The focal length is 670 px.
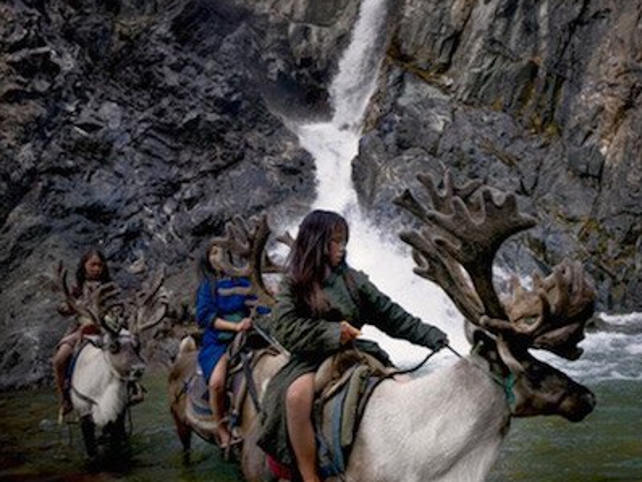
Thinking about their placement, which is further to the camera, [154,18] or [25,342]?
[154,18]

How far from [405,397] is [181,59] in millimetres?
26846

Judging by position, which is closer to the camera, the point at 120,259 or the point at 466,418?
the point at 466,418

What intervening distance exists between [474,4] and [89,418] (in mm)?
22766

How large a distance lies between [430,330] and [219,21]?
29.0 meters

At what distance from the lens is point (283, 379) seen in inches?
184

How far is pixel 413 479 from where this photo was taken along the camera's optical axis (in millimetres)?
4059

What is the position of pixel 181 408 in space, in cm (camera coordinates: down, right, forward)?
(193, -160, 791)

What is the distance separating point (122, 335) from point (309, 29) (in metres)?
29.6

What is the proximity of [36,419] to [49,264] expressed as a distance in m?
9.17

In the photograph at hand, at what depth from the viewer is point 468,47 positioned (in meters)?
25.0

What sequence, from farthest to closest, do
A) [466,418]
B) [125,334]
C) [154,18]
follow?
1. [154,18]
2. [125,334]
3. [466,418]

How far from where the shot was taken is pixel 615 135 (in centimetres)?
1961

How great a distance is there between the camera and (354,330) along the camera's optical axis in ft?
14.7

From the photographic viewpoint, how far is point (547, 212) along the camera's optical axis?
19986 millimetres

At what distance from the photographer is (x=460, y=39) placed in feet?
84.8

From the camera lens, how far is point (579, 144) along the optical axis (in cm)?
2036

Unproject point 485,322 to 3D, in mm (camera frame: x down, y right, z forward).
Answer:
(487, 990, 4045)

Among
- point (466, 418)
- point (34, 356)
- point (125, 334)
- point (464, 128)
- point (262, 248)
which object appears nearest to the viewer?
point (466, 418)

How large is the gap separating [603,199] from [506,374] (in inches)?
664

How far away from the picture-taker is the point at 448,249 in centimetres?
433

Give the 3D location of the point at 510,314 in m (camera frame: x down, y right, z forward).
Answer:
(0.46, 1.19, 4.23)

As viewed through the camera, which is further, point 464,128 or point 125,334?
point 464,128
